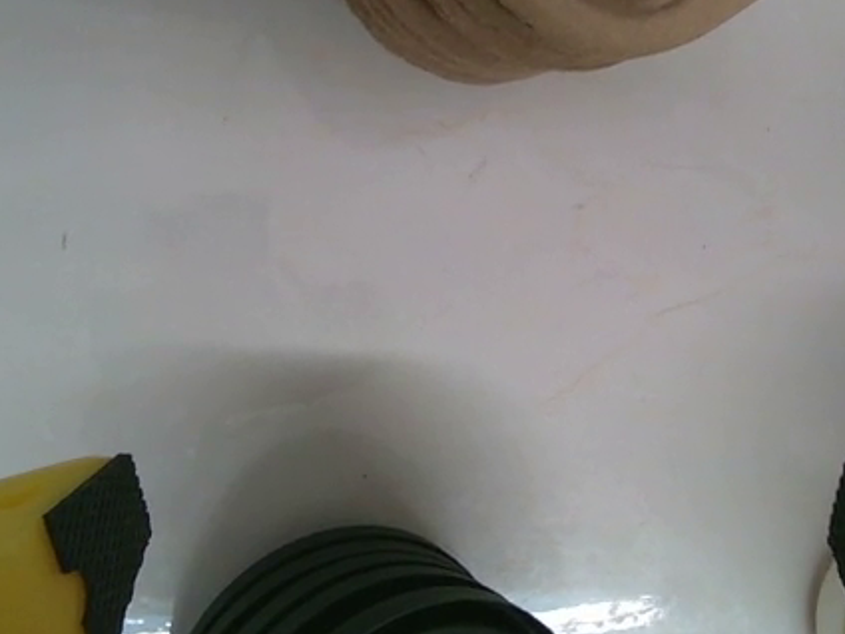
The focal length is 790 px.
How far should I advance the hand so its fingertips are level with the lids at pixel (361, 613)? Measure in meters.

Something like 0.043 m.

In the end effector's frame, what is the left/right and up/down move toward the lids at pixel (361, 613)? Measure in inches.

Move the gripper 1.0 in left and 3.1 in down.

